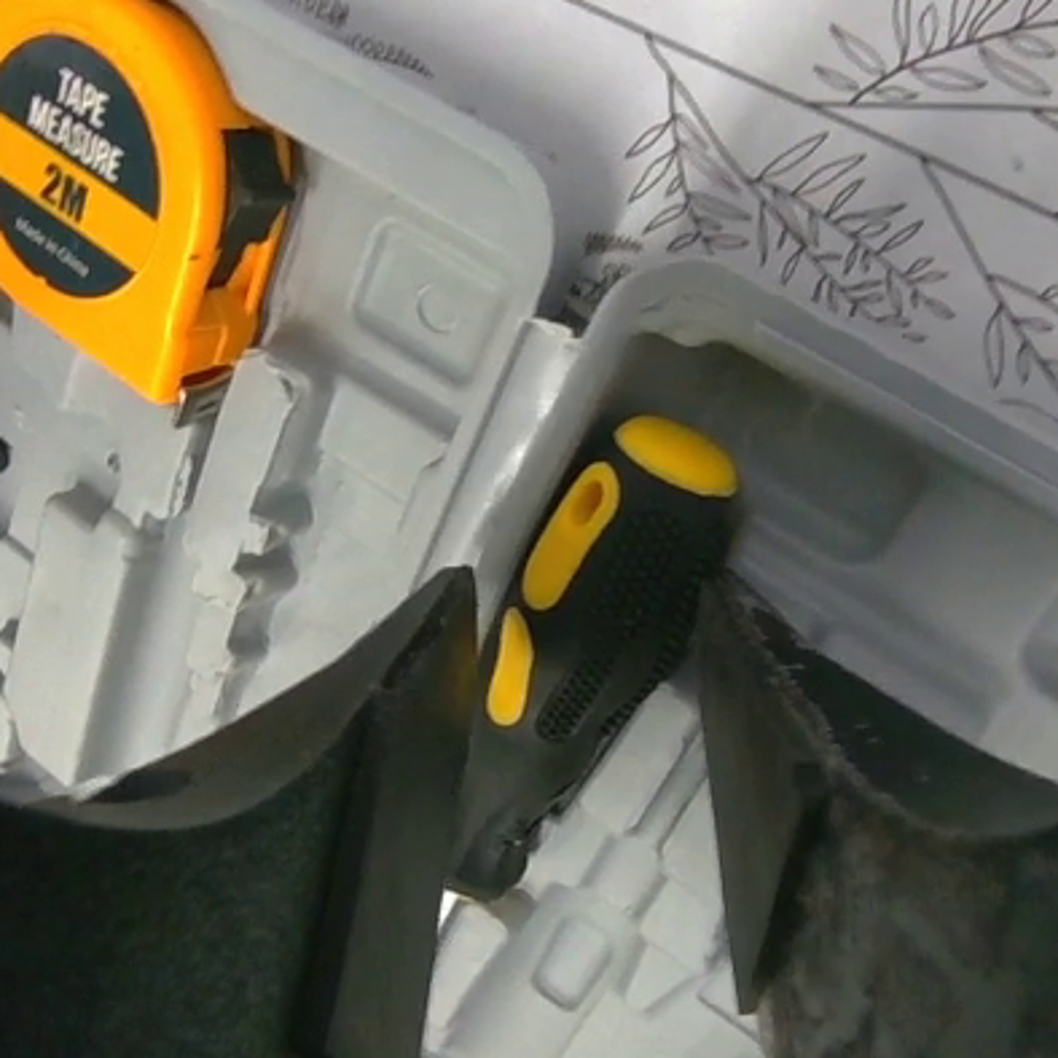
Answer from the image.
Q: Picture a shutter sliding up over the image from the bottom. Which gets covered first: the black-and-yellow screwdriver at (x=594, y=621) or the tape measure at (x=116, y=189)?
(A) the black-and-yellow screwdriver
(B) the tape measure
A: A
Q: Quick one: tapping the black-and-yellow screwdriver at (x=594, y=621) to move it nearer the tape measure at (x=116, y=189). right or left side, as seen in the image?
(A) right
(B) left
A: A
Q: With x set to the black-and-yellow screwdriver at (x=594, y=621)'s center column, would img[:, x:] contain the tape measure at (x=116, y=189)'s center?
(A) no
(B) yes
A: A
